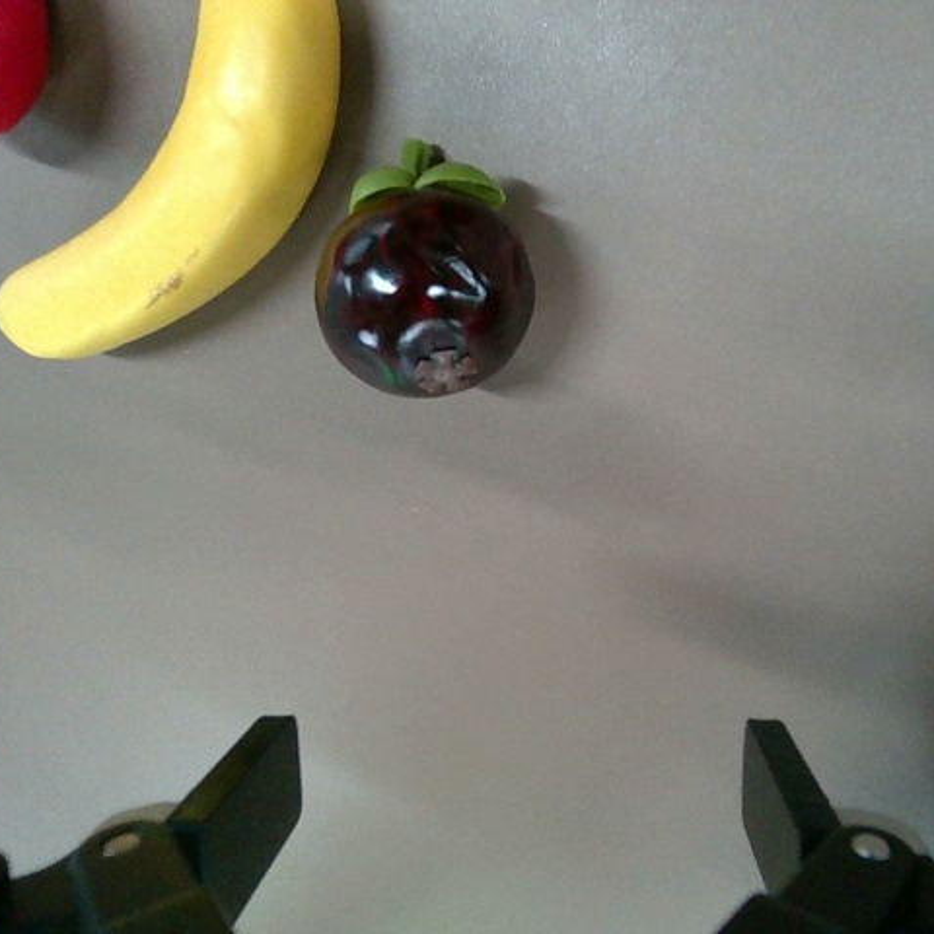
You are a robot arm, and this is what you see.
Could you tell me how far to the left or right the small dark purple fruit at x=427, y=290 is from the fingers, in metres? Digits only. Positive means right. -> -0.026
Give me the in-plane correction for aiming the gripper at the banana at x=232, y=176. In metres, please. Digits only. Count right and up as positive. -> [-0.086, 0.143]
What's the along-axis gap between the gripper tips and the small dark purple fruit at x=427, y=290, in metres? Digits only. -> 0.039
Compute the distance along the gripper's forward axis from the finger tips to the banana at x=232, y=176. In metres, please. Digits only. -> 0.063
